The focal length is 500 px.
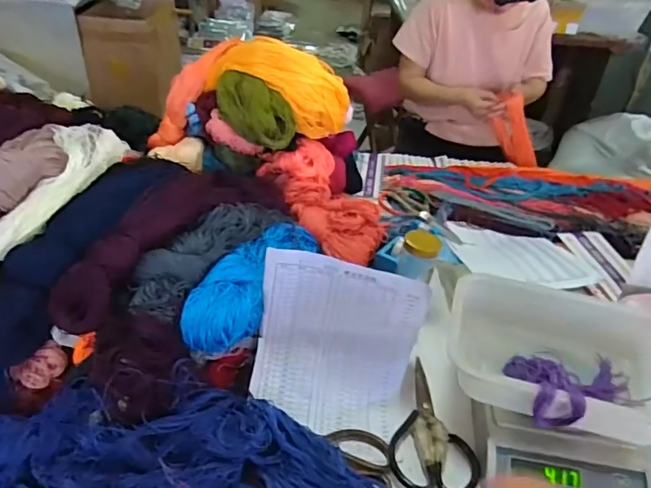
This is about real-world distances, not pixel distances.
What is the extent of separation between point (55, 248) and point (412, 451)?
19.93 inches

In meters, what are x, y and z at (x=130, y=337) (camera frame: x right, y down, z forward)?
(-0.226, 0.108, 0.583)

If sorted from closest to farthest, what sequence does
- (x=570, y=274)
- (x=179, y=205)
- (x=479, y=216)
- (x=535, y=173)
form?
1. (x=179, y=205)
2. (x=570, y=274)
3. (x=479, y=216)
4. (x=535, y=173)

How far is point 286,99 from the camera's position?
3.001ft

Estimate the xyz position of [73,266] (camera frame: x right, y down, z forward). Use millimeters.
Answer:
(-298, 26, 593)

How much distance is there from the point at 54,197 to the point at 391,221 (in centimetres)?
62.4

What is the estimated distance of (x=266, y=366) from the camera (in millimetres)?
676

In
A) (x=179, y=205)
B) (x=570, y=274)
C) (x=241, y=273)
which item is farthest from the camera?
(x=570, y=274)

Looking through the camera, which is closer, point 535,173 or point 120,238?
point 120,238

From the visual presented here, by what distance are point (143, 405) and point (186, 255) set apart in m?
0.187

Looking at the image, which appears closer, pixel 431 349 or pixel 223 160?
pixel 431 349

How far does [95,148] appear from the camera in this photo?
77.9cm

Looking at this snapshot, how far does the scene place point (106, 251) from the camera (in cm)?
61.9

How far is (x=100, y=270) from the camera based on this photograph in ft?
2.012

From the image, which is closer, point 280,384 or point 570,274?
point 280,384

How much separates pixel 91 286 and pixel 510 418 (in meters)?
0.535

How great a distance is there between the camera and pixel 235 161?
99.7 centimetres

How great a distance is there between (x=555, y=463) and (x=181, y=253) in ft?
1.694

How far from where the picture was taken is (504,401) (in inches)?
22.57

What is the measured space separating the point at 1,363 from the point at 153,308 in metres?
0.176

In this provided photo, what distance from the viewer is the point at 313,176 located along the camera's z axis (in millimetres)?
1003

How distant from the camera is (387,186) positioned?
123.6 cm

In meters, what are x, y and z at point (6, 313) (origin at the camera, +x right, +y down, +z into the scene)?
(-0.353, 0.077, 0.556)
